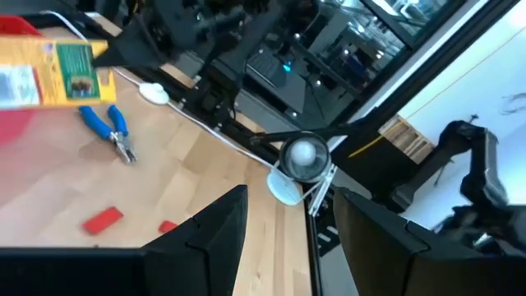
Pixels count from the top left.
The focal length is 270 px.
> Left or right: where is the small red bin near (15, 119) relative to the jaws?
left
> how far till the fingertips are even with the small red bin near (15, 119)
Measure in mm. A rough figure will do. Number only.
231
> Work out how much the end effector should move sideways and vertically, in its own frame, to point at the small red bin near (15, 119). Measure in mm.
left by 330, then down by 22
